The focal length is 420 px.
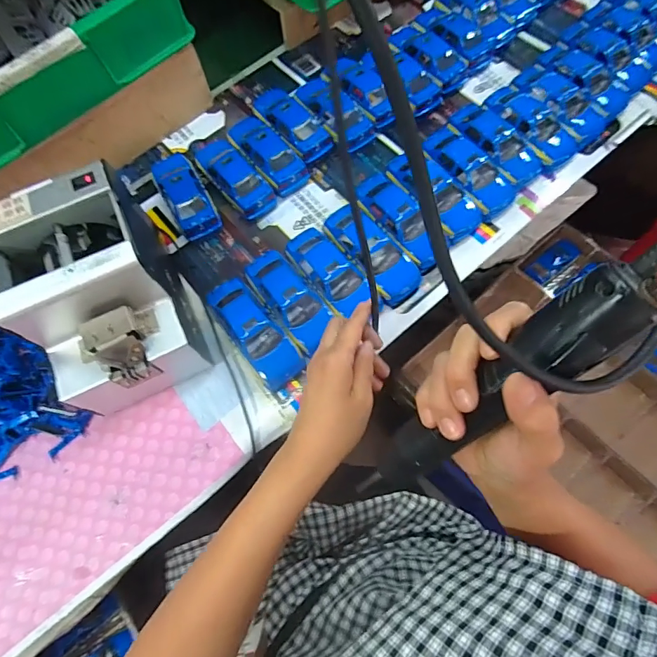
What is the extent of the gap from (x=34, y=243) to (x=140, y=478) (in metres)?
0.25

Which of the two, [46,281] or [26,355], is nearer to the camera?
[46,281]

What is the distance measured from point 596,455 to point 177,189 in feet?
2.48

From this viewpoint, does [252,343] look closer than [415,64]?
Yes

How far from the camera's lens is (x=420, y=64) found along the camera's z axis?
560 millimetres

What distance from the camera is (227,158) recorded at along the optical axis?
0.51 m

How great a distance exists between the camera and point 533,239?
74.0 cm

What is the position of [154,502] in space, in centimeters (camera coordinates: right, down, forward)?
(-17.1, 17.2, 41.4)

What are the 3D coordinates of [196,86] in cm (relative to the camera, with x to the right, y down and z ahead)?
(-17.5, -32.1, 55.8)

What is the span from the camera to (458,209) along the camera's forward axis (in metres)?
0.49

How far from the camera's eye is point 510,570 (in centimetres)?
28.3

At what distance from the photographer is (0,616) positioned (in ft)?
1.28

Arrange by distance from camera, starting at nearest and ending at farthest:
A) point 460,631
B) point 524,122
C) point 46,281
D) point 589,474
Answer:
1. point 460,631
2. point 46,281
3. point 524,122
4. point 589,474

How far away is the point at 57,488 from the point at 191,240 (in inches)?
11.91

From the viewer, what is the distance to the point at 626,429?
27.92 inches

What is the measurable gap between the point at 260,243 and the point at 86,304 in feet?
0.69

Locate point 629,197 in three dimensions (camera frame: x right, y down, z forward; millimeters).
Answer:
(602, -262, 842)

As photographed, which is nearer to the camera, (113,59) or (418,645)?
(418,645)

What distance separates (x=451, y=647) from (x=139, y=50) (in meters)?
0.62

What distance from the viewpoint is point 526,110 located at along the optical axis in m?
0.52

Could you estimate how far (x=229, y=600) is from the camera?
0.29 m

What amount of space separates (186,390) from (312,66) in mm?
492

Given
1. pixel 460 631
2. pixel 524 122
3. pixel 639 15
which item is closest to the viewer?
pixel 460 631
